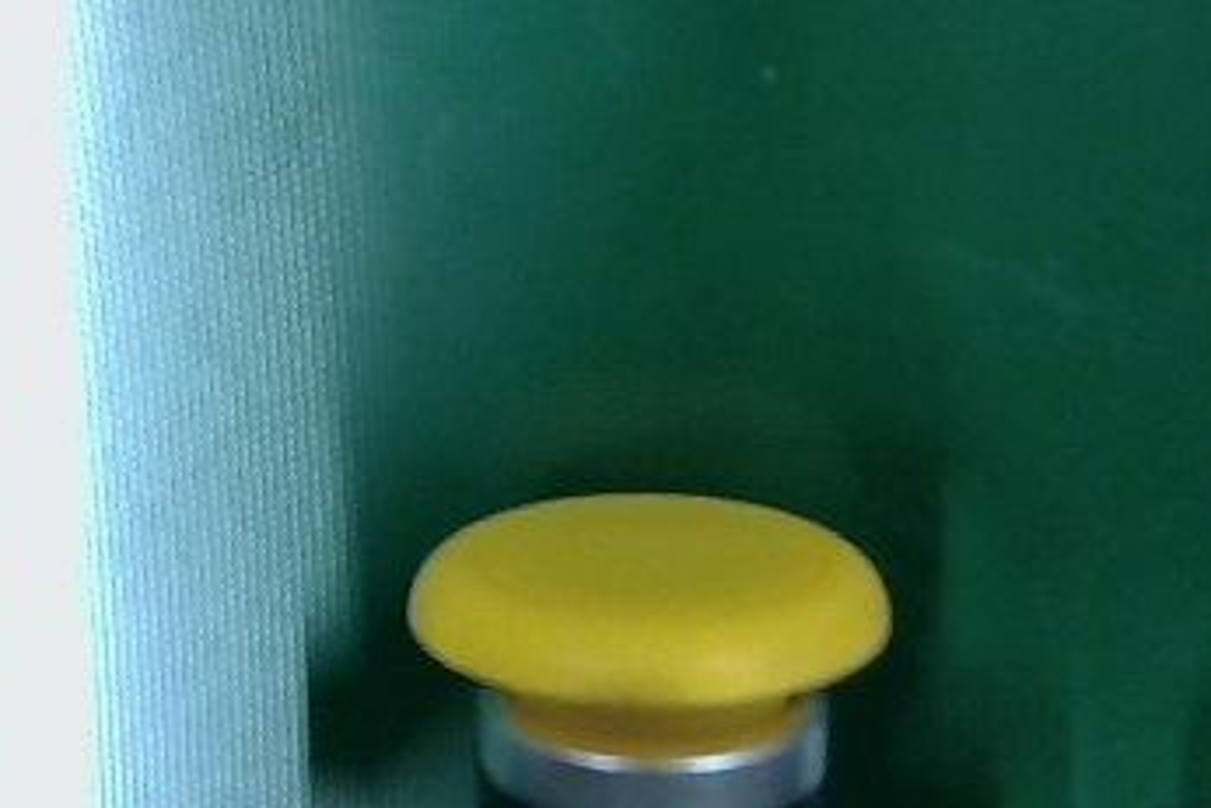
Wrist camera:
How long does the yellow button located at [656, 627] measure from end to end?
0.041 metres end to end.
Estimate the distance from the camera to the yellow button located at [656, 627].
Roughly 0.131 metres.
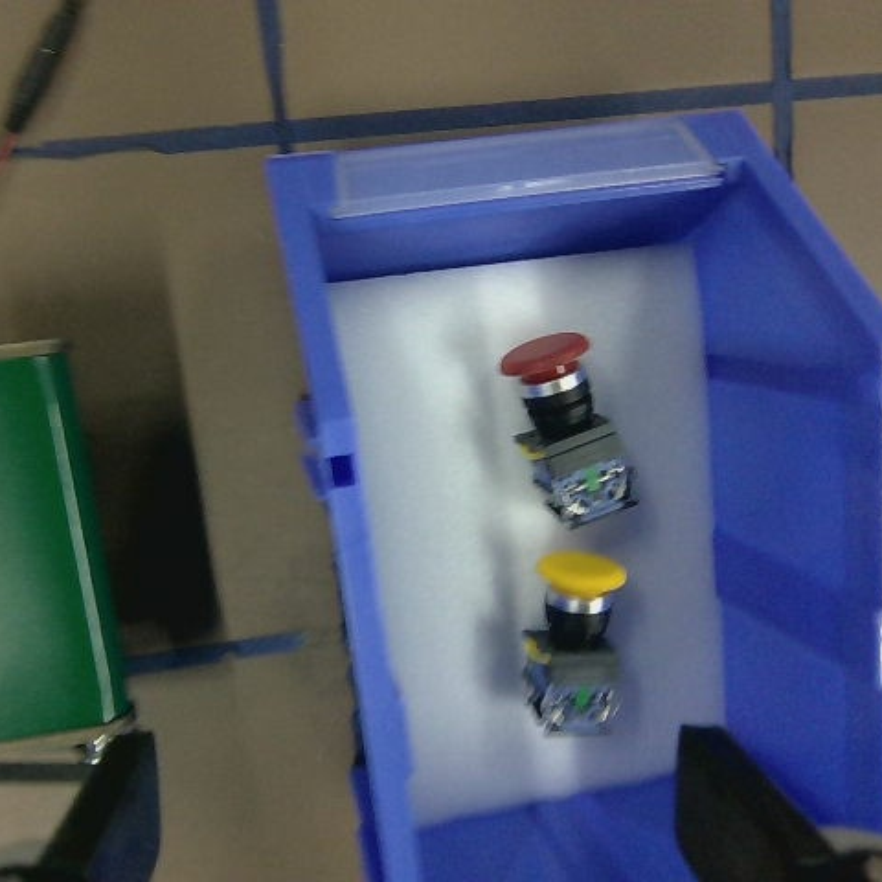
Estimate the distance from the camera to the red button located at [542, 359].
Roughly 0.380 metres.
